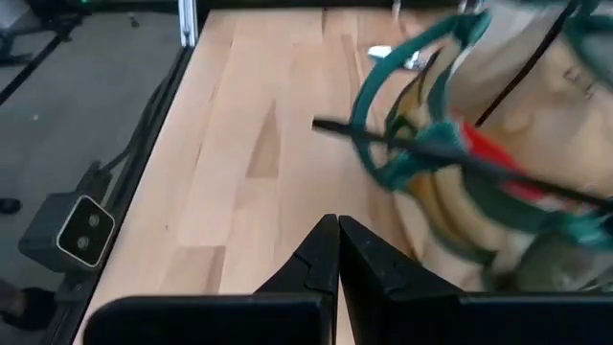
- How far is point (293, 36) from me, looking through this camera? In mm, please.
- Roughly 466 mm from the viewpoint.
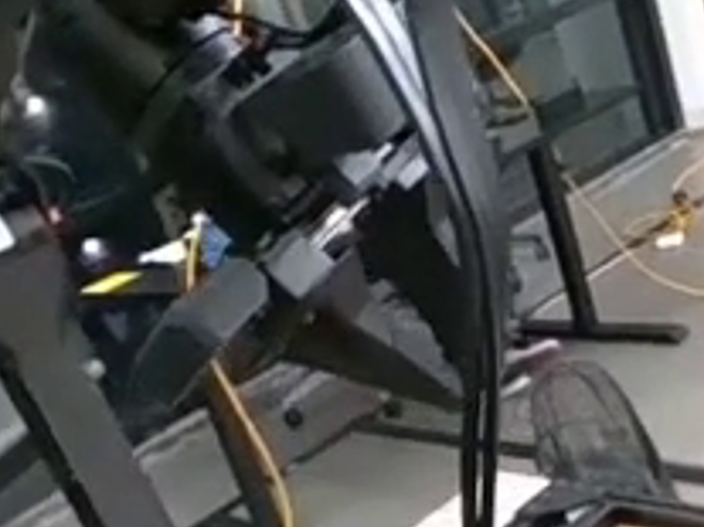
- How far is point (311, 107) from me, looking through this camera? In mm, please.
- Roughly 379 mm from the viewpoint.
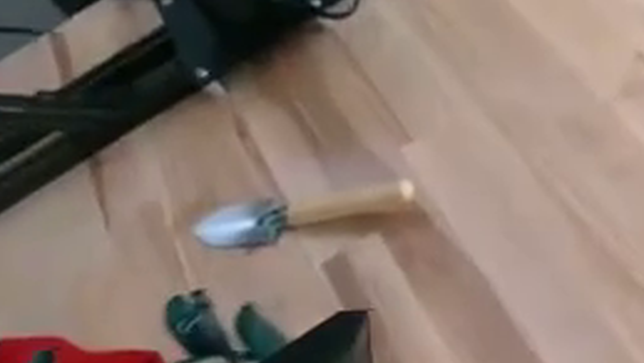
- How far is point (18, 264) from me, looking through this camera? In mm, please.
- Roughly 683 mm from the viewpoint.
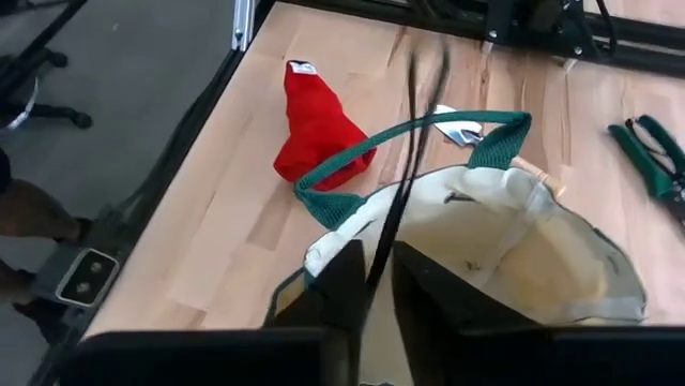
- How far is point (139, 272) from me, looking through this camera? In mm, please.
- Roughly 328 mm from the viewpoint.
